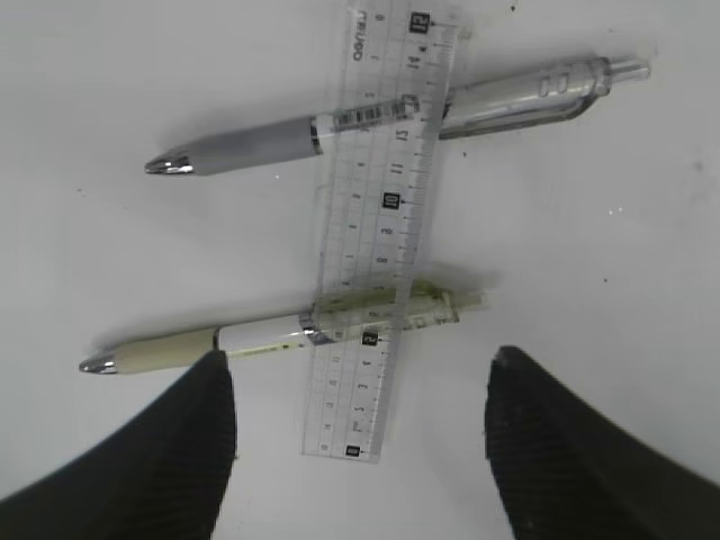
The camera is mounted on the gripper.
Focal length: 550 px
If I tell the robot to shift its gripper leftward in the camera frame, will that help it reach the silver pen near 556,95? no
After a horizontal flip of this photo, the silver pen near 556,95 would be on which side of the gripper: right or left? left
